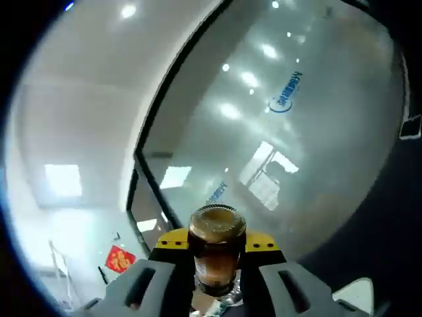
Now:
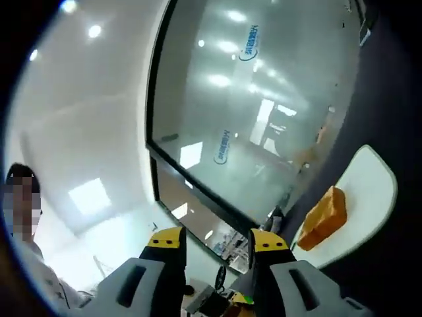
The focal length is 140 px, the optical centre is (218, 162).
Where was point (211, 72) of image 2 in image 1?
[231, 108]
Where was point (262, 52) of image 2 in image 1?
[297, 108]
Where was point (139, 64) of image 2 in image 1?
[158, 64]
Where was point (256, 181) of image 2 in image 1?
hidden
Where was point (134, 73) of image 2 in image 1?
[149, 72]
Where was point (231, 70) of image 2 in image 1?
[254, 116]
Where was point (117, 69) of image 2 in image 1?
[134, 60]
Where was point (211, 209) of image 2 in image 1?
hidden
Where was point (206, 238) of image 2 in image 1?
hidden
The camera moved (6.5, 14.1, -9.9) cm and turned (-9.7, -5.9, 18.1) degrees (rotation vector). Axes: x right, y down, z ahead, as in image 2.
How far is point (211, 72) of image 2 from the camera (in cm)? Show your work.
In image 1: (231, 108)
Lens distortion: too large to triangulate
Depth by eye ≈ 72.4 cm
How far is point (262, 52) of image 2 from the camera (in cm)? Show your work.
In image 1: (297, 108)
Lens distortion: too large to triangulate
Depth by eye ≈ 50.8 cm
